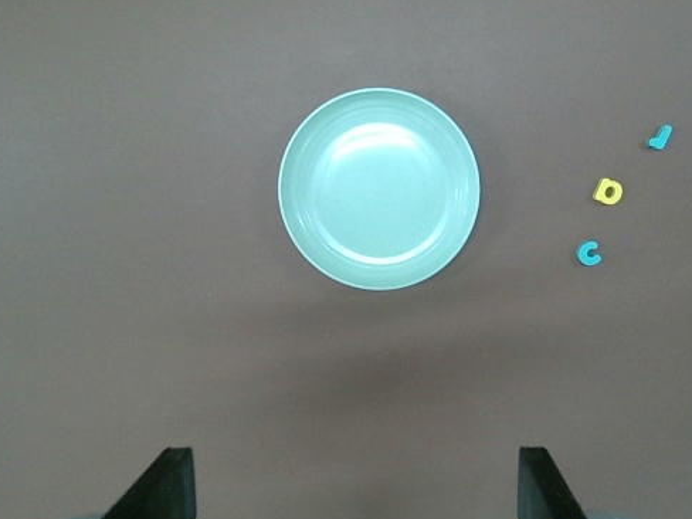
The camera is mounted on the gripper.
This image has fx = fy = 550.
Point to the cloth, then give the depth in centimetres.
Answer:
Not in the image
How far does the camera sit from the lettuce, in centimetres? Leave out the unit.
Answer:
Not visible
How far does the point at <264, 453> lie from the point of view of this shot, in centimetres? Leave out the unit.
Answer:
62
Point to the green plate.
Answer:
<379, 187>
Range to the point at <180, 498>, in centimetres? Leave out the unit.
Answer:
15
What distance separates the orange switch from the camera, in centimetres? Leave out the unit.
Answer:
Not visible
